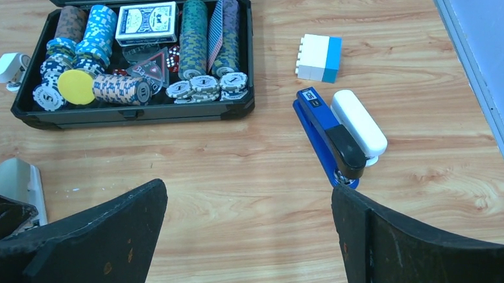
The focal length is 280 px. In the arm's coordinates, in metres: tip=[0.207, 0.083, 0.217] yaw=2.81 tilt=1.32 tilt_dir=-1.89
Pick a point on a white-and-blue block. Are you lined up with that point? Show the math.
White-and-blue block: pixel (319, 55)
Going straight down, the gripper lands at: (259, 241)
Error right in the image ≈ 0.090 m
Error up in the image ≈ 0.265 m
Image right, in the arm's axes = (cos(yaw), sin(yaw)) = (cos(2.81), sin(2.81)) = (-0.946, 0.326)
Image up, in the arm's axes = (-sin(yaw), cos(yaw)) = (-0.326, -0.946)
Move = error right · image right + error up · image up = 0.090 · (-0.946, 0.326) + 0.265 · (-0.326, -0.946) = (-0.172, -0.221) m
Target = tip + move = (0.207, 0.083) + (-0.172, -0.221) = (0.035, -0.138) m
Distance to move = √((-0.172)² + (-0.221)²) = 0.280 m
Lined up (within 0.02 m)? 0.280 ≥ 0.02, so no
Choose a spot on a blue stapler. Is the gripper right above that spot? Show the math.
Blue stapler: pixel (338, 151)
Going straight down, the gripper lands at: (259, 241)
Error right in the image ≈ 0.093 m
Error up in the image ≈ 0.092 m
Image right, in the arm's axes = (cos(yaw), sin(yaw)) = (cos(2.81), sin(2.81)) = (-0.946, 0.326)
Image up, in the arm's axes = (-sin(yaw), cos(yaw)) = (-0.326, -0.946)
Move = error right · image right + error up · image up = 0.093 · (-0.946, 0.326) + 0.092 · (-0.326, -0.946) = (-0.118, -0.057) m
Target = tip + move = (0.207, 0.083) + (-0.118, -0.057) = (0.089, 0.026) m
Distance to move = √((-0.118)² + (-0.057)²) = 0.131 m
Lined up (within 0.02 m)? 0.131 ≥ 0.02, so no
